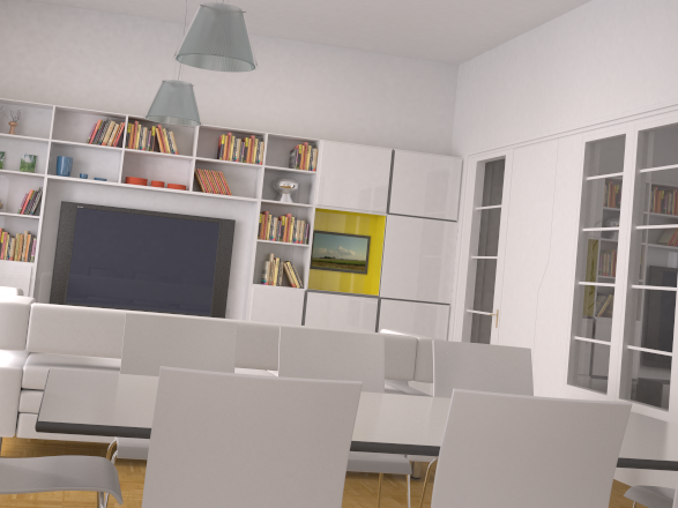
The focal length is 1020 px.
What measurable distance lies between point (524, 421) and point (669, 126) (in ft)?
15.8

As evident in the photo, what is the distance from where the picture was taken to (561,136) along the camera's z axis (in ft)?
26.9

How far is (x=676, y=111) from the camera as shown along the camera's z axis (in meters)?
6.66

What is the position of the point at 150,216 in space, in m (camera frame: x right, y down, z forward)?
(-1.80, -0.36, 9.76)

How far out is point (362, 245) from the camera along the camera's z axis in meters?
10.4

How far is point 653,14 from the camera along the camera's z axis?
7.03m

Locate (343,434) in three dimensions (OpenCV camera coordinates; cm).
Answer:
(1, 43, 245)

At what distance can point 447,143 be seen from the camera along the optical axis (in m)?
10.7

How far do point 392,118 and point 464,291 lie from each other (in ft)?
6.47

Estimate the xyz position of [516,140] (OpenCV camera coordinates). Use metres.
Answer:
(1.57, -1.01, 9.04)

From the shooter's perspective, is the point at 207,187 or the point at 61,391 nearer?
the point at 61,391

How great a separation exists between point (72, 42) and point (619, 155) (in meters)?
5.32

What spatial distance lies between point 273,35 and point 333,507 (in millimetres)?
8151

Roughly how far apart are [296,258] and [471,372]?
18.5 feet

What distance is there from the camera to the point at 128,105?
9.87 meters

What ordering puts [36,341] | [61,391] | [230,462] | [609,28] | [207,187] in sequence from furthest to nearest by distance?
[207,187] > [609,28] > [36,341] > [61,391] > [230,462]

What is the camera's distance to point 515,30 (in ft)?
29.7

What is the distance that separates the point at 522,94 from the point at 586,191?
1.55 m

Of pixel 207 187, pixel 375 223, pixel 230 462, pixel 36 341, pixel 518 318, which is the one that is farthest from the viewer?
pixel 375 223

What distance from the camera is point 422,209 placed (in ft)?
33.5

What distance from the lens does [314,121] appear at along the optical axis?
1032 cm

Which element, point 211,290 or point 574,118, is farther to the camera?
point 211,290

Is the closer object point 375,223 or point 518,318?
point 518,318
